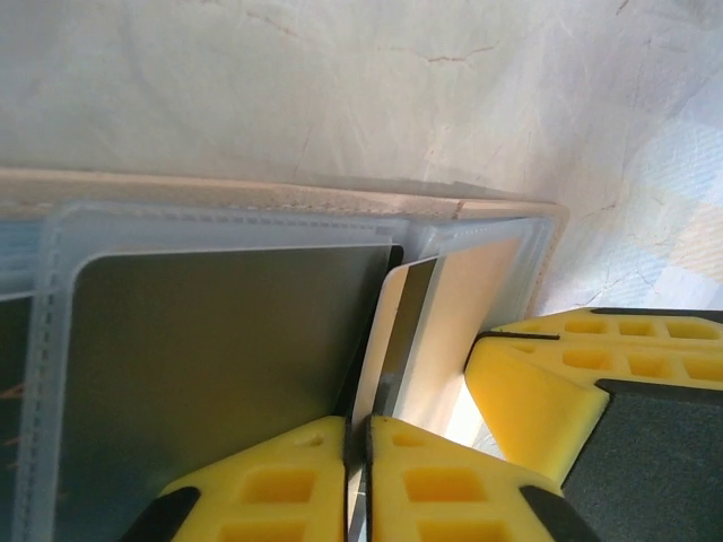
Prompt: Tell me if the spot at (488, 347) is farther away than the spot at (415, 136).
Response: Yes.

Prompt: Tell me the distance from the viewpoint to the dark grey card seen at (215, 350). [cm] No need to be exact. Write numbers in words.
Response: Seven centimetres.

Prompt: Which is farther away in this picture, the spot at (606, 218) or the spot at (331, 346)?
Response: The spot at (606, 218).

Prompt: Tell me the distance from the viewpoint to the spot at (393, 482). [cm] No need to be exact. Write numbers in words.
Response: Six centimetres.

